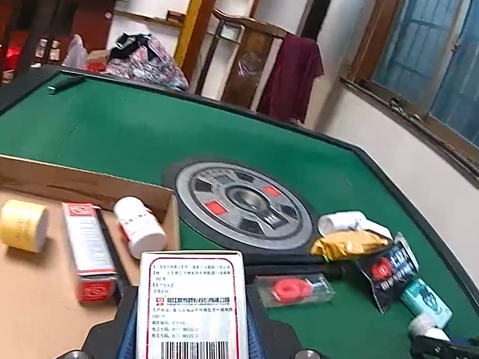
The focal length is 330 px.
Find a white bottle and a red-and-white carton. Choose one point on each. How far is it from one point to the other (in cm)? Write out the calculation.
White bottle: pixel (139, 218), depth ≈ 29.0 cm
Red-and-white carton: pixel (90, 251), depth ≈ 24.4 cm
Offset across the image ≈ 3.9 cm
Depth offset = 29.0 − 24.4 = 4.6 cm
Straight-line distance = √(offset across the image² + depth offset²) = √(3.9² + 4.6²) = 6.0 cm
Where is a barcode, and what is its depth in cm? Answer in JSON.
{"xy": [194, 356], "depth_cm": 9.3}
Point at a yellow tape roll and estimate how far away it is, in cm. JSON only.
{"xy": [24, 224], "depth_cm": 23.8}
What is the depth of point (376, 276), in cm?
33.2
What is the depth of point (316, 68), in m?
1.27
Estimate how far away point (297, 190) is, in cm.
51.6
